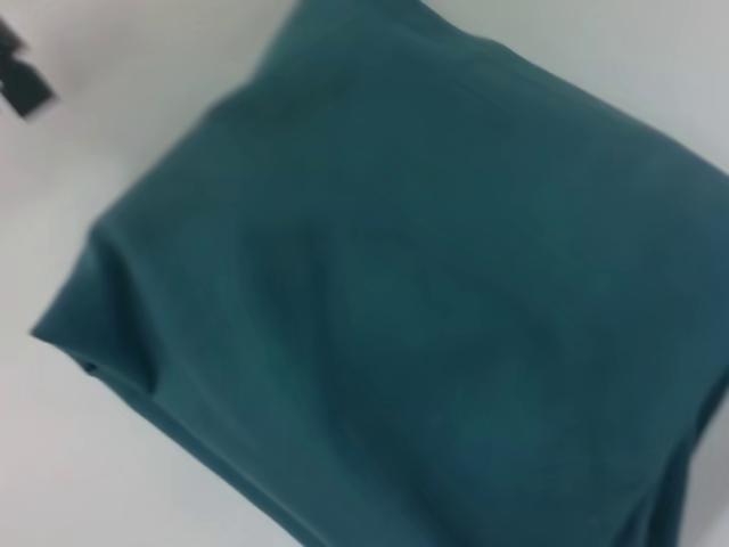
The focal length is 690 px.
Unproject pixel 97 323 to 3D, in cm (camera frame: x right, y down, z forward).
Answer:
(-12.0, 2.1, 30.3)

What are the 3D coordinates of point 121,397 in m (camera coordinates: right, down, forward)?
(-0.113, 0.055, 0.312)

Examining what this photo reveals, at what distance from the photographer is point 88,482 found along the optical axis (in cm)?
30.7

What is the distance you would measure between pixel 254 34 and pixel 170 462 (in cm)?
22.7

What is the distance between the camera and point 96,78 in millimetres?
379

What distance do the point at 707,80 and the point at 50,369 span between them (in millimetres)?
348

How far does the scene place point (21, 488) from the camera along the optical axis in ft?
1.013

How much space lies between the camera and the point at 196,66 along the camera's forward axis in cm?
37.7

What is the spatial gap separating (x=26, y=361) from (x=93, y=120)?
132 millimetres

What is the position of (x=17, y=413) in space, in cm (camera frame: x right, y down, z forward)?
(-16.3, 6.4, 32.2)

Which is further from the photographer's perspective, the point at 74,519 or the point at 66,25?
the point at 66,25

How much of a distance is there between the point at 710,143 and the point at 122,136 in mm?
295

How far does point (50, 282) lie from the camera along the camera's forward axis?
1.129ft

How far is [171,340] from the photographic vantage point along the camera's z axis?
29.5 cm

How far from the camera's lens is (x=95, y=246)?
31.1cm

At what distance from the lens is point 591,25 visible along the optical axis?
14.19 inches

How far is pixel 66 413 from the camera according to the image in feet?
1.049

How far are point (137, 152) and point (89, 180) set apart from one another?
0.095 feet

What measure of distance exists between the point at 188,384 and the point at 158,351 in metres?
0.021

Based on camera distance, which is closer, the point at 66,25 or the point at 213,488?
the point at 213,488
